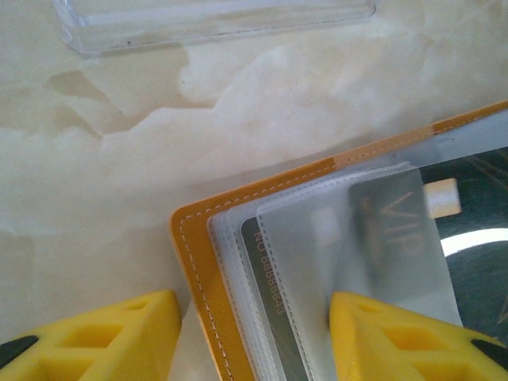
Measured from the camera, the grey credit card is 8.7 cm away.
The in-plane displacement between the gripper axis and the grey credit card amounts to 0.8 cm to the right and 0.1 cm down.
